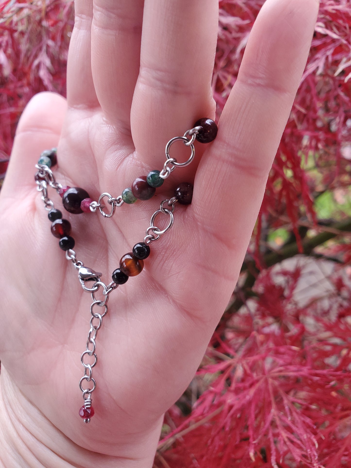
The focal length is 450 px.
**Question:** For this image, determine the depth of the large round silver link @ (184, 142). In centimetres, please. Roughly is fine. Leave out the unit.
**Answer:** 12

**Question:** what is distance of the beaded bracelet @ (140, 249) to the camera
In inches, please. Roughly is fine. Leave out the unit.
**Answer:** 5

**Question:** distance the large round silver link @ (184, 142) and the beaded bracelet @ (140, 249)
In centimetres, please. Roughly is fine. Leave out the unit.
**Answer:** 3

